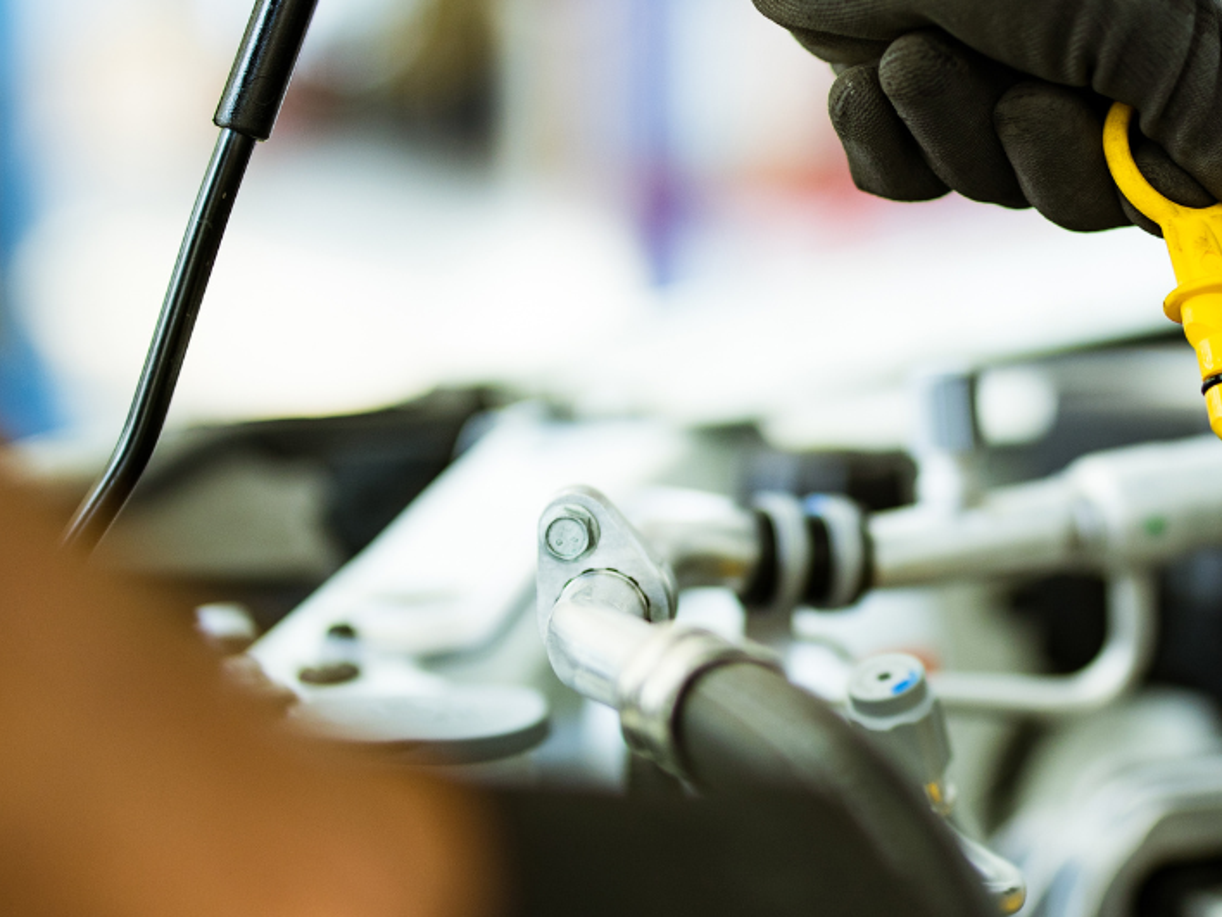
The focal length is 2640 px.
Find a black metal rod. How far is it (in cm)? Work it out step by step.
Location: (166, 346)
Edge pixels: (94, 546), (245, 135)
Span in pixels = sqrt((245 - 94)**2 + (546 - 135)**2) = 438 px
Real span ~ 10.2 cm
Distance = focal length * real span / span in pixels = 2640 * 10.2 / 438 = 61.5 cm
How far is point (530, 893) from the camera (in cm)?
42.5
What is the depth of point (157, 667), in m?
0.406
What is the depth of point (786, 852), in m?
0.443
